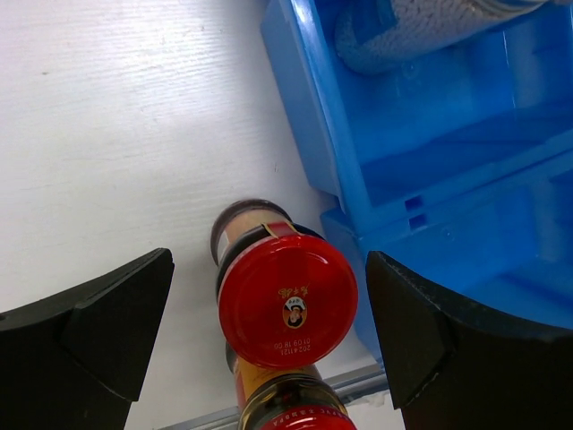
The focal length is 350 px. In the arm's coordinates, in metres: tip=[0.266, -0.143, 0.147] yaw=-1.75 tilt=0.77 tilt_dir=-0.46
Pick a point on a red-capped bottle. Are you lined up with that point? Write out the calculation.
Red-capped bottle: at (287, 293)
Spot straight below the gripper: (266, 257)
Error right in the picture ≈ 0.009 m
Error up in the picture ≈ -0.018 m
Picture right, in the arm's axes = (cos(yaw), sin(yaw)) = (cos(-1.75), sin(-1.75)) = (-0.178, -0.984)
Picture up, in the arm's axes = (-sin(yaw), cos(yaw)) = (0.984, -0.178)
Move = error right · picture right + error up · picture up = 0.009 · (-0.178, -0.984) + (-0.018) · (0.984, -0.178) = (-0.019, -0.006) m
Goal = tip + move = (0.266, -0.143) + (-0.019, -0.006) = (0.247, -0.149) m
Distance to move = √((-0.019)² + (-0.006)²) = 0.01992 m
Lined up (within 0.02 m)? 0.01992 < 0.02, so yes
